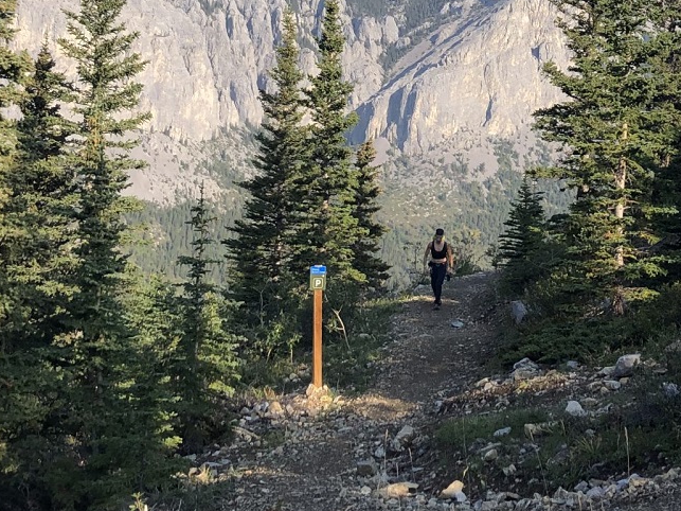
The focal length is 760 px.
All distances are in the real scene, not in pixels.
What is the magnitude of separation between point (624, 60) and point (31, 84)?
13.5m

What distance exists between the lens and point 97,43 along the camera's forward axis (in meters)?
25.6

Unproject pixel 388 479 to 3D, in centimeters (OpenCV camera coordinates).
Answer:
(64, 297, 995)

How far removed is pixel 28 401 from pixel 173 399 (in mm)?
1804

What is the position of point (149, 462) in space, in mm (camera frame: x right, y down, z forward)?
(-2395, 2661, 10087)

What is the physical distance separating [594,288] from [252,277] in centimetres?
1819

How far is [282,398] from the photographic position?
15000 mm

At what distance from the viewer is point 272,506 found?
8901mm

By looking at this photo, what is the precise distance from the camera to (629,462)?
778 centimetres

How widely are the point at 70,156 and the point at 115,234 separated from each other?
8.34m

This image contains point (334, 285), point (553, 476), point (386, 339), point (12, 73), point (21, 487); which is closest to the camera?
point (553, 476)

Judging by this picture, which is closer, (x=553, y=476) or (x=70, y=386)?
(x=553, y=476)

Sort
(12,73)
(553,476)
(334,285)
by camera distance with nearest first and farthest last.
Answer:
1. (553,476)
2. (12,73)
3. (334,285)

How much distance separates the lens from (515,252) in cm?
2922

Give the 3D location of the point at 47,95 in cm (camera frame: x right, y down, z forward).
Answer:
(-802, -441, 2279)

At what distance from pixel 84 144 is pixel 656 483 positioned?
20704mm

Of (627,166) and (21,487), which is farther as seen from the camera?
(627,166)

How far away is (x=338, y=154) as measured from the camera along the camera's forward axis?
3004cm

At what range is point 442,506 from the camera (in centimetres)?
810

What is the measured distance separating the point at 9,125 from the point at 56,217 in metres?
6.11

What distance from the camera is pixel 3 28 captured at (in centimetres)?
1330

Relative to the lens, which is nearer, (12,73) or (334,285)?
(12,73)

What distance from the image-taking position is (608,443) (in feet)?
26.9
